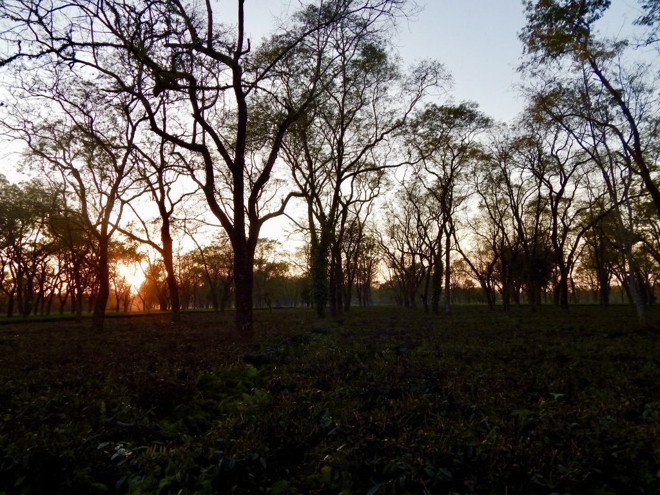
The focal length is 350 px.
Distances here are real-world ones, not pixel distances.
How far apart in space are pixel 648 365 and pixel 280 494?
8.83 metres

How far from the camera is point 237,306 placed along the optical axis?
12492 mm

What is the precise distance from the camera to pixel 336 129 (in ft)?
80.7

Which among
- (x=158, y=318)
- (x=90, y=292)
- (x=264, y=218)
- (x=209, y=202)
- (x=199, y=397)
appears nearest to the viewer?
(x=199, y=397)

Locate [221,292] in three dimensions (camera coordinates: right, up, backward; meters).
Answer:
(-18.32, -7.56, -59.66)

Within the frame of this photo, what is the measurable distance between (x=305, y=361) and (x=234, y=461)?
5.14 metres

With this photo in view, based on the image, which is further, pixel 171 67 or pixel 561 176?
pixel 561 176

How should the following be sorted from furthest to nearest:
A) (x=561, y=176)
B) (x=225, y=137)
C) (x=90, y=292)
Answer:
(x=90, y=292) → (x=561, y=176) → (x=225, y=137)

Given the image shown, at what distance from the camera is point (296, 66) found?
54.2 feet

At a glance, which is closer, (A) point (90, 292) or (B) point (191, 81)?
(B) point (191, 81)

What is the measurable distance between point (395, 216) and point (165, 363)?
4292 centimetres

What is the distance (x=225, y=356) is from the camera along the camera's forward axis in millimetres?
8930

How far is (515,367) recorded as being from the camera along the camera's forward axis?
7.73 metres

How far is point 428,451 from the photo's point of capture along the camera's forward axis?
11.6 ft

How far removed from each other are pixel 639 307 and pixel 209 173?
20.2 m

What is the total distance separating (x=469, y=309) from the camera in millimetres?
46688

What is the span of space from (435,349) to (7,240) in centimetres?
4244

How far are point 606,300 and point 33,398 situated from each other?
172 feet

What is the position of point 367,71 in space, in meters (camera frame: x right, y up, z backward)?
(2.27, 10.62, -21.31)

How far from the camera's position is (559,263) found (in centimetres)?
2942

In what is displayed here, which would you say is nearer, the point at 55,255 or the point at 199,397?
the point at 199,397

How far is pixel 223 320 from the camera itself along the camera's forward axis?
89.7 feet

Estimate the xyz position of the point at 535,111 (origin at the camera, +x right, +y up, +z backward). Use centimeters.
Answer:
(1137, 749, -1953)
